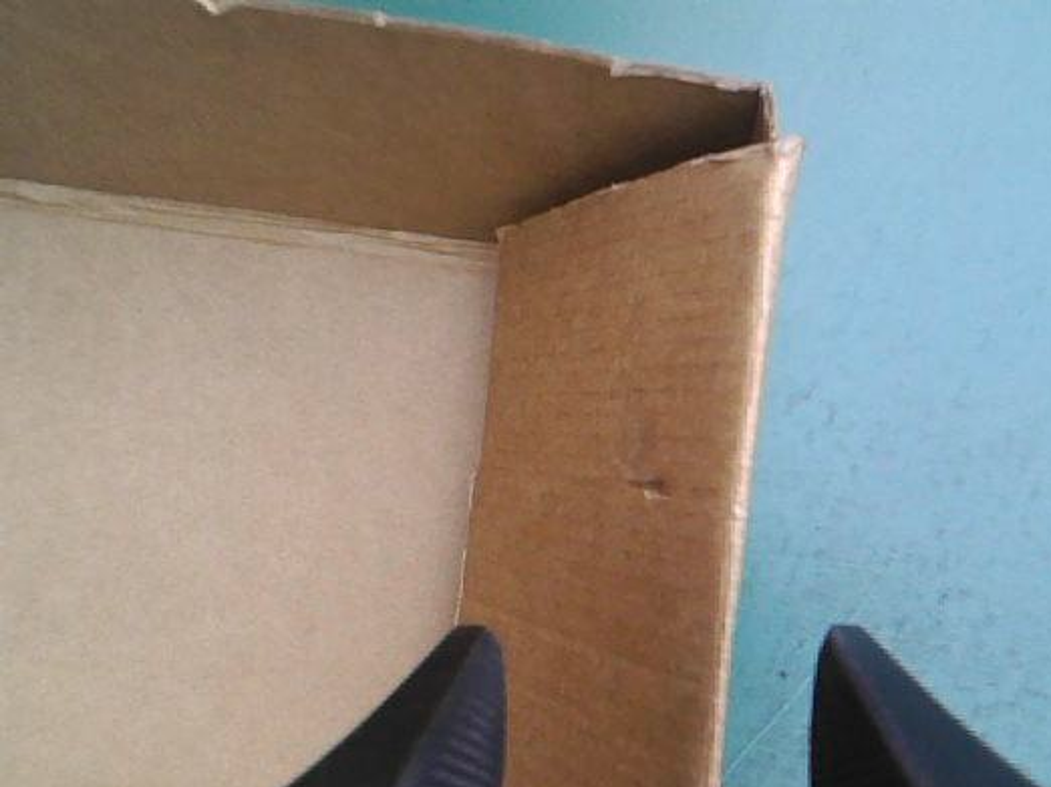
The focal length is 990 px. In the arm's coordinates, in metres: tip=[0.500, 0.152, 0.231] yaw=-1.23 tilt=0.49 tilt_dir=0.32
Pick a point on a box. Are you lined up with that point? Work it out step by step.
Box: pixel (387, 306)
Where the gripper would land: (646, 662)
Error right in the picture ≈ -0.069 m
Error up in the picture ≈ 0.084 m
Picture right, in the arm's axes = (cos(yaw), sin(yaw)) = (cos(-1.23), sin(-1.23)) = (0.334, -0.942)
Picture up, in the arm's axes = (-sin(yaw), cos(yaw)) = (0.942, 0.334)
Move = error right × picture right + error up × picture up = -0.069 × (0.334, -0.942) + 0.084 × (0.942, 0.334) = (0.056, 0.093) m
Goal = tip + move = (0.500, 0.152) + (0.056, 0.093) = (0.556, 0.245) m
Distance to move = √(0.056² + 0.093²) = 0.109 m
Lined up (within 0.02 m)? 0.109 ≥ 0.02, so no
